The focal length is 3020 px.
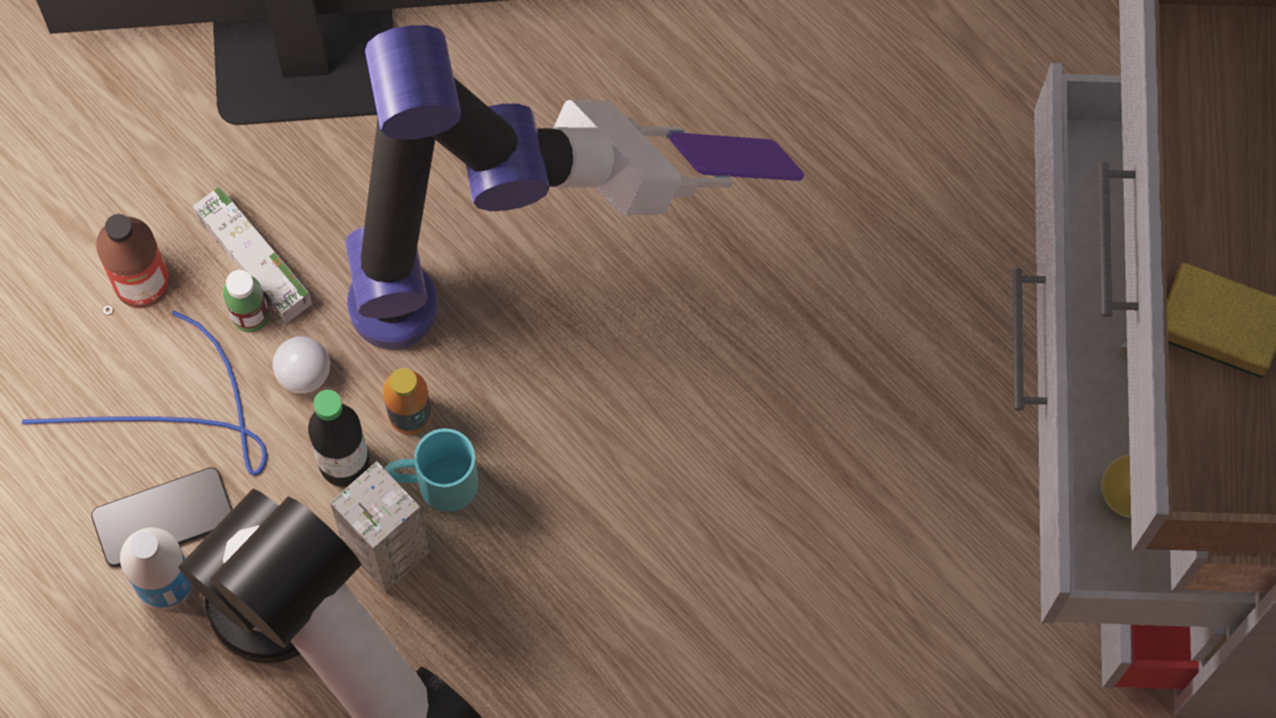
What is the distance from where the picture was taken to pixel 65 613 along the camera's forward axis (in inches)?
137.00

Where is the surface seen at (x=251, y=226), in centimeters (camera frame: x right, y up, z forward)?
(-46.0, 15.8, 359.0)

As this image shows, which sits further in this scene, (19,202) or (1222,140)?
(19,202)

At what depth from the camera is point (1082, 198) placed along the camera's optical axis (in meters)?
3.311

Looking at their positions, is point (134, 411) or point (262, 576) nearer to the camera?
point (262, 576)

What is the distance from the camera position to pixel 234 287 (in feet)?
11.448

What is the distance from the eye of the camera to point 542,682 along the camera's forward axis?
11.356 feet

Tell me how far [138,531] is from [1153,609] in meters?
1.130

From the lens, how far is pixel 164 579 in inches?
132.73

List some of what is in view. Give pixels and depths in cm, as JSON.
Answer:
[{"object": "bottle", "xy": [155, 569], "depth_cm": 335.8}, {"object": "mug", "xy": [442, 470], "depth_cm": 353.5}]

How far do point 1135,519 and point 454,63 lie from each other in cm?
120.9

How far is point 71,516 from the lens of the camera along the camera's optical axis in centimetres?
351.7

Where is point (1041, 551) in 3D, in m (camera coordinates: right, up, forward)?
(0.425, -0.203, 3.177)

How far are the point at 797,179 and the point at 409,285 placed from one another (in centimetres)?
45.6

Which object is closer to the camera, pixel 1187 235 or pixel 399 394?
pixel 1187 235

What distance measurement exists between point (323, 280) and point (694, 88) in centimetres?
51.3

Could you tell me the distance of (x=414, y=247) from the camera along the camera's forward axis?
336.3 cm

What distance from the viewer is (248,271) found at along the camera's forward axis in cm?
357.3
